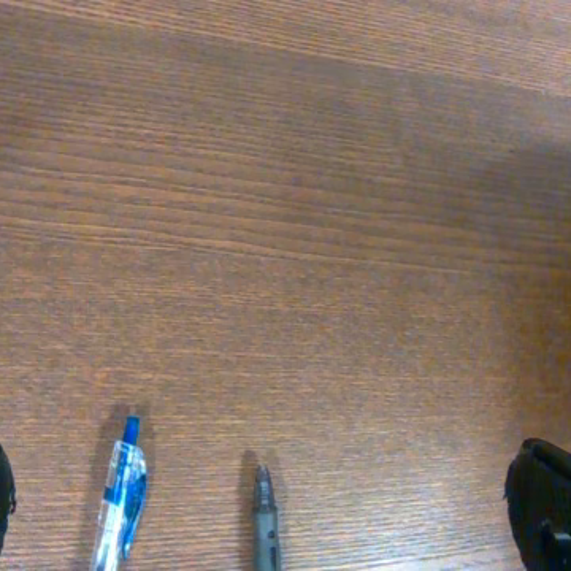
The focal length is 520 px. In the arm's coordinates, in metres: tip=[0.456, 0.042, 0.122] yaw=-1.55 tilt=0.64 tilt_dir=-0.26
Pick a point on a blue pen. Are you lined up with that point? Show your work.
Blue pen: at (124, 502)
Going straight down, the gripper lands at: (205, 409)
Error right in the picture ≈ -0.032 m
Error up in the picture ≈ -0.035 m
Picture right, in the arm's axes = (cos(yaw), sin(yaw)) = (cos(-1.55), sin(-1.55)) = (0.021, -1.000)
Picture up, in the arm's axes = (-sin(yaw), cos(yaw)) = (1.000, 0.021)
Move = error right * picture right + error up * picture up = -0.032 * (0.021, -1.000) + (-0.035) * (1.000, 0.021) = (-0.036, 0.031) m
Goal = tip + move = (0.456, 0.042) + (-0.036, 0.031) = (0.420, 0.073) m
Distance to move = sqrt((-0.036)^2 + 0.031^2) = 0.048 m
Lined up (within 0.02 m)? 0.048 >= 0.02, so no
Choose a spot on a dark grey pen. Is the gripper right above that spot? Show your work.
Dark grey pen: at (264, 505)
Going straight down, the gripper lands at: (205, 409)
Error right in the picture ≈ 0.025 m
Error up in the picture ≈ -0.040 m
Picture right, in the arm's axes = (cos(yaw), sin(yaw)) = (cos(-1.55), sin(-1.55)) = (0.021, -1.000)
Picture up, in the arm's axes = (-sin(yaw), cos(yaw)) = (1.000, 0.021)
Move = error right * picture right + error up * picture up = 0.025 * (0.021, -1.000) + (-0.040) * (1.000, 0.021) = (-0.039, -0.026) m
Goal = tip + move = (0.456, 0.042) + (-0.039, -0.026) = (0.417, 0.016) m
Distance to move = sqrt((-0.039)^2 + (-0.026)^2) = 0.047 m
Lined up (within 0.02 m)? 0.047 >= 0.02, so no
